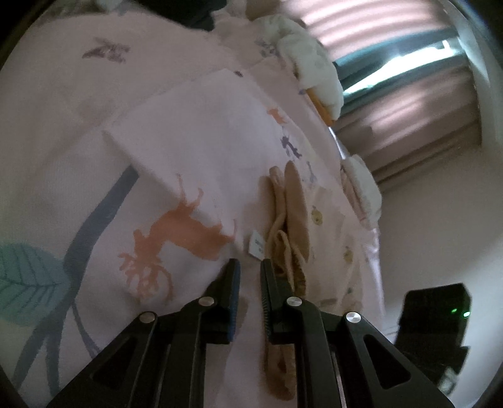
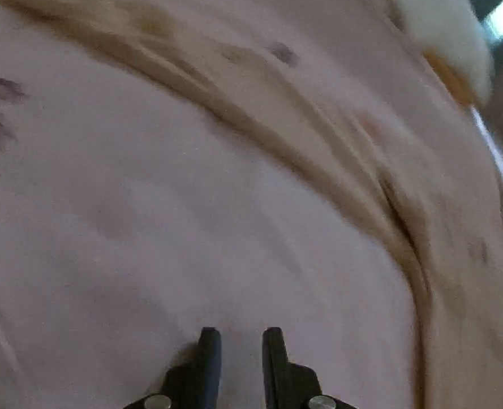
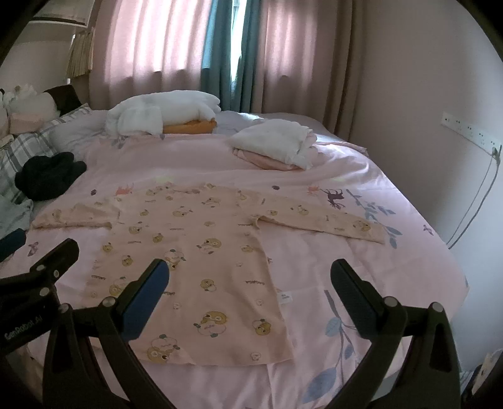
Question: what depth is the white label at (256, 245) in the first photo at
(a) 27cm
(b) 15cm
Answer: b

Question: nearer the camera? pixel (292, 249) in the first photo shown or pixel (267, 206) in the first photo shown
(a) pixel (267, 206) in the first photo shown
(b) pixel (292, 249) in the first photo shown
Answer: b

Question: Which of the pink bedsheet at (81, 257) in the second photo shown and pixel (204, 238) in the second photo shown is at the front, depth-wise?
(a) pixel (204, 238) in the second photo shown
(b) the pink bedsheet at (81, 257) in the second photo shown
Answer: b

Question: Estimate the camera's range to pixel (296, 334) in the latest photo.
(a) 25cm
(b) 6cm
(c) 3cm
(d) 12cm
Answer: a

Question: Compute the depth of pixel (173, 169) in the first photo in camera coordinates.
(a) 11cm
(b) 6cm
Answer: a

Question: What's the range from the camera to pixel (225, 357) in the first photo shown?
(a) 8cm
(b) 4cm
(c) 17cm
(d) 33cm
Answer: a

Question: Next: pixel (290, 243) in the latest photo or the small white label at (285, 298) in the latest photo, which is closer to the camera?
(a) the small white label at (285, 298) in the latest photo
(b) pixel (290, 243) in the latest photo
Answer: a

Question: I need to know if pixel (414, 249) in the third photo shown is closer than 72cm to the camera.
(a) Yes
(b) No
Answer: a

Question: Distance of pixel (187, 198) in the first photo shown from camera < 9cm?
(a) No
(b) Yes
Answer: a

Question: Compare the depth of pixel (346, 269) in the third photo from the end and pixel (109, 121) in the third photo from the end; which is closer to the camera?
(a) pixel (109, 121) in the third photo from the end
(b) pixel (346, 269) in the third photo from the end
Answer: a

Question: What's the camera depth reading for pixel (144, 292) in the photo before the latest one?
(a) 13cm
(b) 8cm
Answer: a

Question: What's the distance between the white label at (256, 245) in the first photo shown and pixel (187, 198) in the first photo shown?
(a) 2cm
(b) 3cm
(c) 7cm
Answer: c

